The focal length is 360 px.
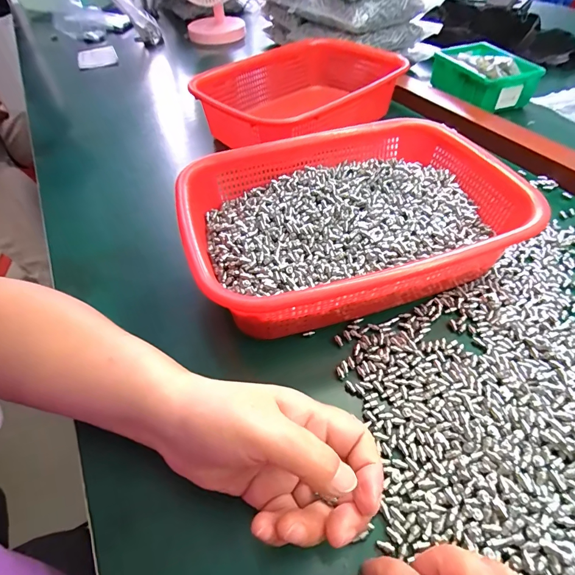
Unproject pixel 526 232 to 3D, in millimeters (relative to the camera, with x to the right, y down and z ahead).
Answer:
(180, -41, 268)

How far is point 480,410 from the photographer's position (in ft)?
0.803

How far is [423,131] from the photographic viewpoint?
38.2cm

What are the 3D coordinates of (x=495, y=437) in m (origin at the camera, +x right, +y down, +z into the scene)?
(0.134, 0.097, 0.230)

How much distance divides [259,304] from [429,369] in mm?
142

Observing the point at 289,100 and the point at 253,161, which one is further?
the point at 289,100

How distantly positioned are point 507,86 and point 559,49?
10.67 inches

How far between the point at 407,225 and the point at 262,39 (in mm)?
770

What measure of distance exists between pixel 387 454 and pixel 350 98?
41.2 centimetres

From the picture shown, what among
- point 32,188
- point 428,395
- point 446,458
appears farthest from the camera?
point 32,188

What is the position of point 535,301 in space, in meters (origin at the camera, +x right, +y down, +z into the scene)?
(0.214, 0.012, 0.307)

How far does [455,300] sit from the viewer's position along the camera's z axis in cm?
31.0

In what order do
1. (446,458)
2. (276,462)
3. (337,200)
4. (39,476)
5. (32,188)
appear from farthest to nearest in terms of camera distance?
(32,188)
(39,476)
(337,200)
(446,458)
(276,462)

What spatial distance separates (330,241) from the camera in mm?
324

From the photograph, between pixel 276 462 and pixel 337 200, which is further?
pixel 337 200

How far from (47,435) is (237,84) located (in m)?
0.738

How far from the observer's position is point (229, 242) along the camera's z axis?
12.09 inches

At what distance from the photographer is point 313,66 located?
0.604 metres

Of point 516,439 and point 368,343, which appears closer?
point 516,439

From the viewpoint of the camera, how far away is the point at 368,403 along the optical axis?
0.254 meters

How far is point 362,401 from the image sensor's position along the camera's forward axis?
0.846 feet

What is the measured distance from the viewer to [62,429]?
2.309ft

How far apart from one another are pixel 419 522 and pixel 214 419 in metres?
0.136
